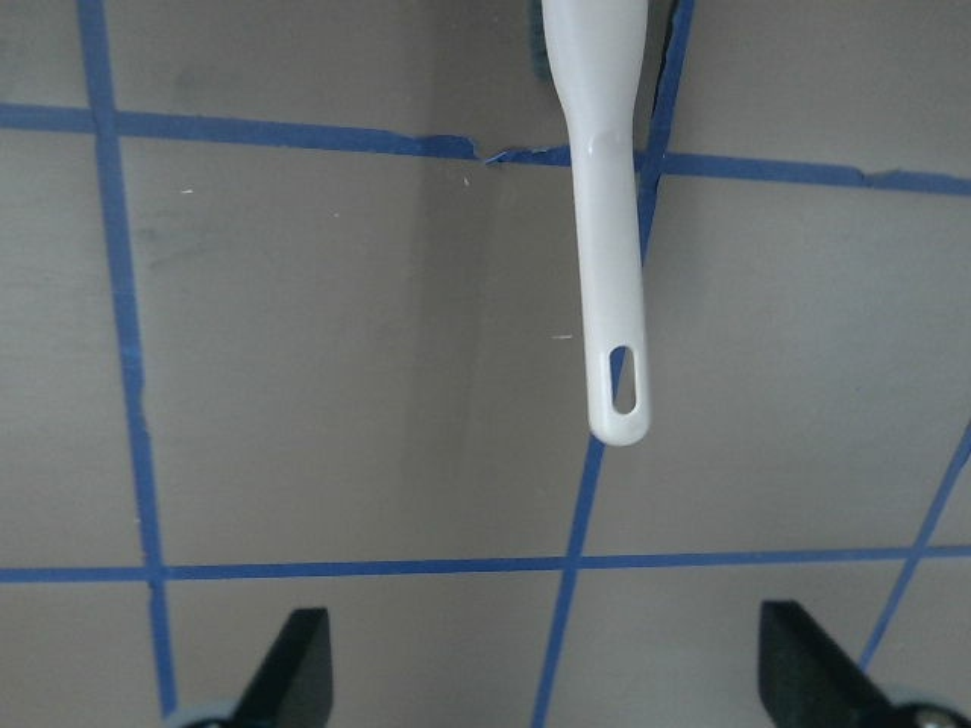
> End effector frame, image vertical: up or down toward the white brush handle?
up
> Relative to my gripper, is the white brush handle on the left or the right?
right
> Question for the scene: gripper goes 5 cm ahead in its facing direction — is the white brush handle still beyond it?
yes
